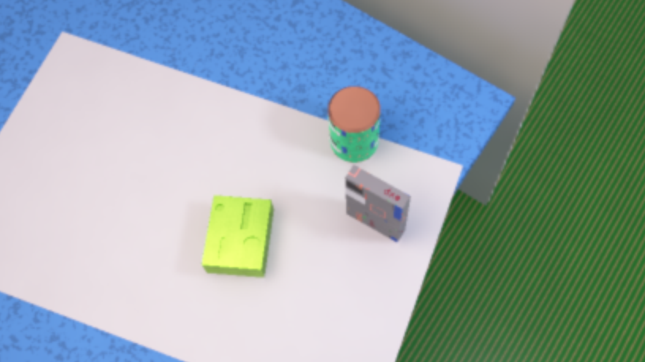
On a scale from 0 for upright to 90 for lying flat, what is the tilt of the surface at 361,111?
90°
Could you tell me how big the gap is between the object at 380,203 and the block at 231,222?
106 mm
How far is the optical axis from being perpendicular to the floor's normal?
67°
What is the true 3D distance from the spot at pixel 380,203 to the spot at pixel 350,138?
120 mm
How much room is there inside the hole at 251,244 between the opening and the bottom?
4 mm
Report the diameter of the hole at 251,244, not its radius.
25 mm
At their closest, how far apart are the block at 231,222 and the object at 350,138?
124 mm
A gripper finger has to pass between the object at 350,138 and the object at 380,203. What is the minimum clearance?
62 mm
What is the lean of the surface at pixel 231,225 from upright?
90°
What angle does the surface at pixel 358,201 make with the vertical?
0°
